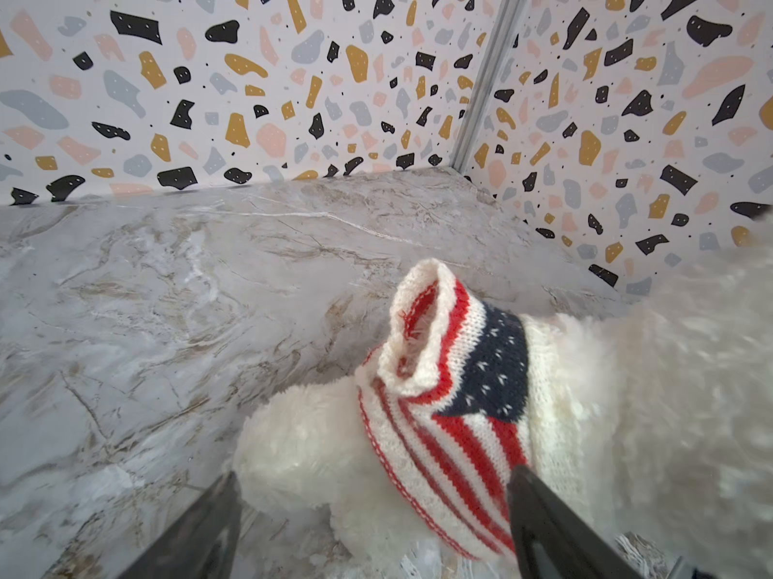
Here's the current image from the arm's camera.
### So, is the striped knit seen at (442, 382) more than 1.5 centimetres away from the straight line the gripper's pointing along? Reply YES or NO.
YES

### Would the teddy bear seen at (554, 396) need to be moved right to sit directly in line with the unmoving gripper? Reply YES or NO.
NO

